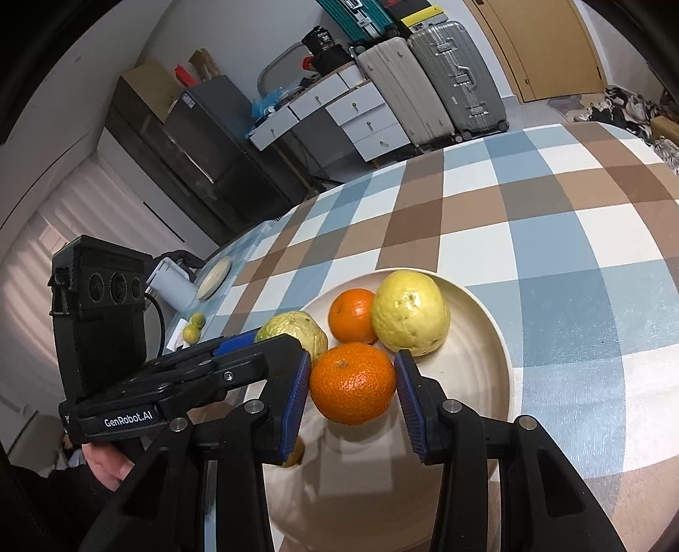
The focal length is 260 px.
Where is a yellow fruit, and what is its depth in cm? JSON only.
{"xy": [410, 317], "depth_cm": 13.6}
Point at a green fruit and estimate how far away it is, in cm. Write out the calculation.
Position in the image: (292, 329)
Endpoints: (267, 321), (328, 345)
Size in the image = sqrt((328 - 267)^2 + (345 - 321)^2) = 66 px
Real size ≈ 4.0 cm
Distance from the camera = focal length * real size / size in the image = 260 * 4.0 / 66 = 15.8 cm
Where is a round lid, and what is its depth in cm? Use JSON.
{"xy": [214, 274], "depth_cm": 90.3}
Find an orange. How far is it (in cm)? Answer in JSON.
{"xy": [352, 384], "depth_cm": 10.8}
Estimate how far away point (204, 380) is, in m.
0.10
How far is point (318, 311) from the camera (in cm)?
22.8
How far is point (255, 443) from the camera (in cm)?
6.6
